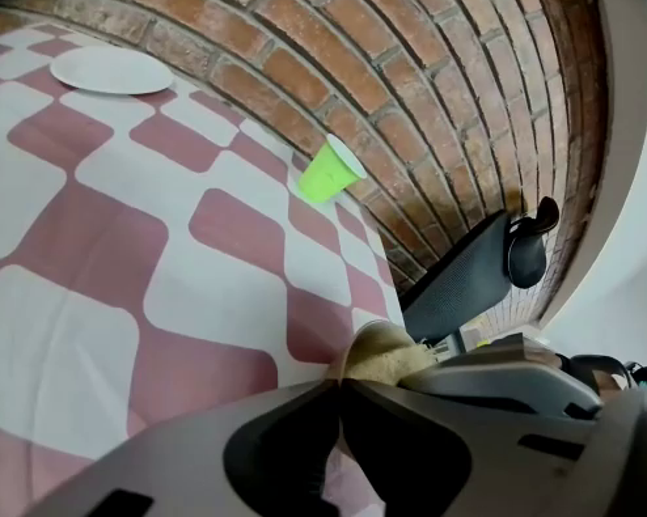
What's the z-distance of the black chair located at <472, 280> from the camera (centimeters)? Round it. ~43 centimeters
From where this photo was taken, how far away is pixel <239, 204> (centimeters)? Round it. ~19 centimeters
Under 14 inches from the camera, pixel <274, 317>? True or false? true
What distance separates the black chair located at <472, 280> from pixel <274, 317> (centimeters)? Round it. ~51 centimeters
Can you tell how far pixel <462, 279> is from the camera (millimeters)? ~410 millimeters
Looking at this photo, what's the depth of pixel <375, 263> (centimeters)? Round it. ~35 centimeters
